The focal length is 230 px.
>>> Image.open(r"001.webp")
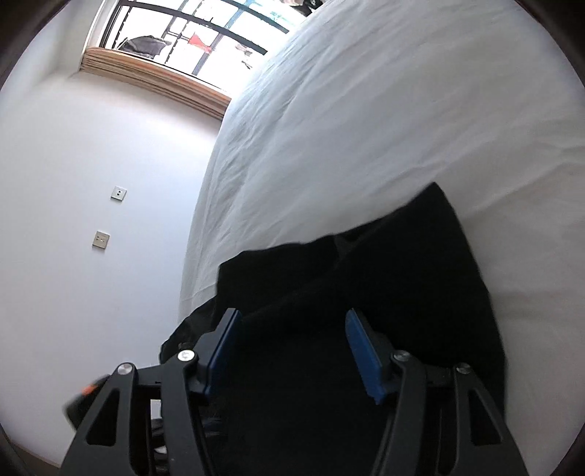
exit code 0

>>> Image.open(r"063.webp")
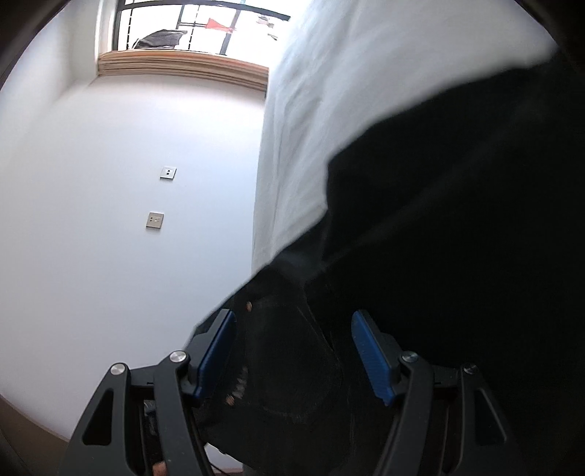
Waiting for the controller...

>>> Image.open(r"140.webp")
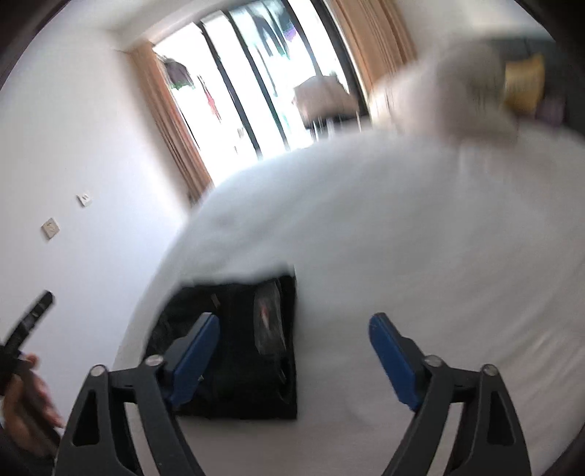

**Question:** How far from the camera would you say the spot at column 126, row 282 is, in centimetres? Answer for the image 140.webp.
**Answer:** 141.5 cm

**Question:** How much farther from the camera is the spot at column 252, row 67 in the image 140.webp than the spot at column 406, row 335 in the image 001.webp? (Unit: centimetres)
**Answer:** 239.2 cm

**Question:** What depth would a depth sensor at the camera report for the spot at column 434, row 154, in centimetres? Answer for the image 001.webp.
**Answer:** 15.4 cm

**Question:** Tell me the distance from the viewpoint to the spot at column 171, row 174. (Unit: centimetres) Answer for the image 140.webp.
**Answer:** 244.3 cm

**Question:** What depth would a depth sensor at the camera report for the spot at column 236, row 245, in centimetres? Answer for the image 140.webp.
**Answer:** 61.1 cm

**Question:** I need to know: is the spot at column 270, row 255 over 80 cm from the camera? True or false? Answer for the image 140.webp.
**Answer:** false

